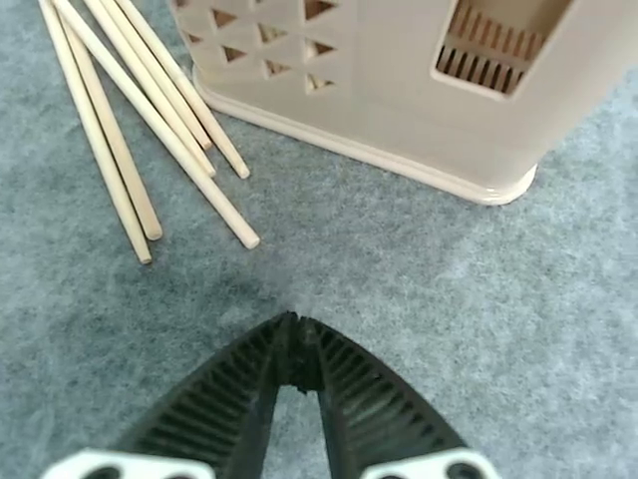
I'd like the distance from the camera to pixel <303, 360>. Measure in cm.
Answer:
11.9 cm.
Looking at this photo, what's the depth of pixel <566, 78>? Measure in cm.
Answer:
10.9 cm.
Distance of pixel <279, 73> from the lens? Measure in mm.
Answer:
152 mm.
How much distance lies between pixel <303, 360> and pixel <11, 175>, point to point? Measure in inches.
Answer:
5.4 in.
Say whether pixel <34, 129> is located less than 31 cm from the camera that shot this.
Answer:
Yes.
